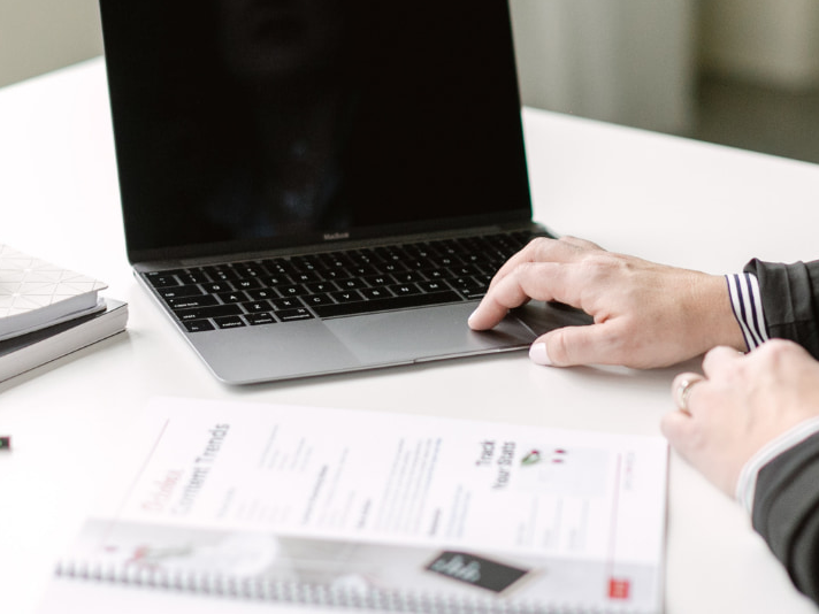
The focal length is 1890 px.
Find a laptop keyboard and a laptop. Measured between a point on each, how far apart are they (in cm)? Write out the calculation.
Laptop keyboard: at (336, 283), depth ≈ 117.8 cm
Laptop: at (320, 152), depth ≈ 125.9 cm
Gap in the image plane ≈ 8.6 cm
Depth gap = 125.9 - 117.8 = 8.1 cm
Total distance = √(gap in the image plane² + depth gap²) = √(8.6² + 8.1²) = 11.8 cm
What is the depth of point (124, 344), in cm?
112.0
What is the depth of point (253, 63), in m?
1.250
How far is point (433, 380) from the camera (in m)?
1.067
